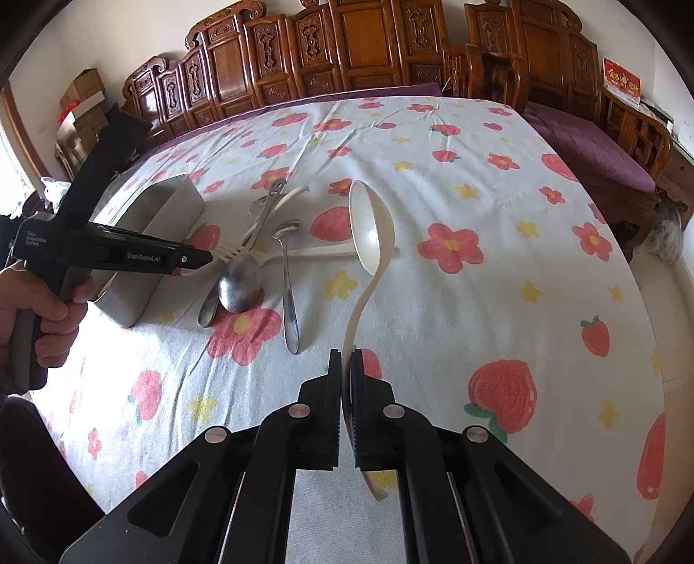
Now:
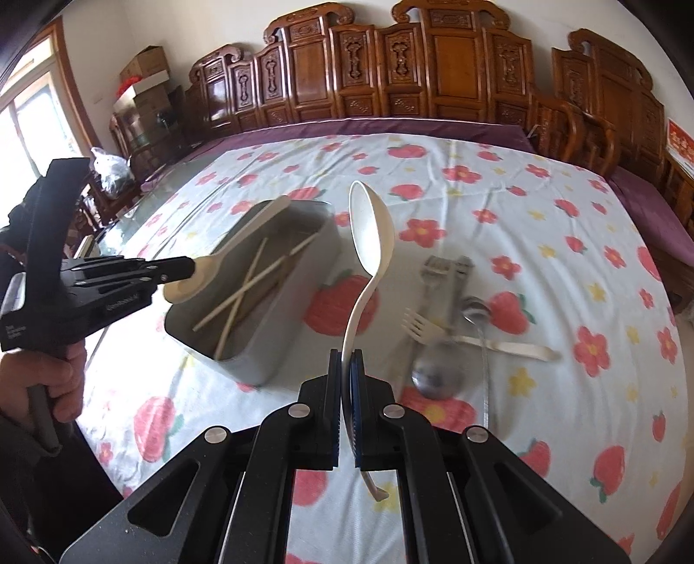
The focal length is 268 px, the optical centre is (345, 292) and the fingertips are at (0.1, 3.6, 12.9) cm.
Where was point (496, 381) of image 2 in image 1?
[305, 287]
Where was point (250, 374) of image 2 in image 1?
[121, 314]
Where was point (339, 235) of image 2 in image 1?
[202, 200]
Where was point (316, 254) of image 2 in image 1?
[171, 215]
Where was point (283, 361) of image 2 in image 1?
[150, 298]
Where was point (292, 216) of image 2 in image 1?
[160, 192]
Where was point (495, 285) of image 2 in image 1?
[326, 203]
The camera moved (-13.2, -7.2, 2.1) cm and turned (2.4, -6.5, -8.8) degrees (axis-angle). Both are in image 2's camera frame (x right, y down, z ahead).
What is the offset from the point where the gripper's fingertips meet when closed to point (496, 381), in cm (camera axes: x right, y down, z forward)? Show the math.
Match in image 1: (305, 287)
Lens distortion: too large to triangulate
Depth: about 18.9 cm
Right of the camera: about 12.6 cm
Down from the camera: about 7.4 cm
Offset = (right, down, depth) - fingertips = (12.6, 7.4, 18.9) - (0.1, 3.6, 12.9) = (12.5, 3.8, 6.0) cm
Between the fingers? no
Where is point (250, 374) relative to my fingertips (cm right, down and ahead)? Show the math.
Match in image 1: (121, 314)
Lens distortion: too large to triangulate
Depth: about 20.6 cm
Right of the camera: about -7.9 cm
Down from the camera: about 6.8 cm
Offset = (right, down, depth) - fingertips = (-7.9, 6.8, 20.6) - (0.1, 3.6, 12.9) = (-8.0, 3.2, 7.7) cm
Between the fingers? no
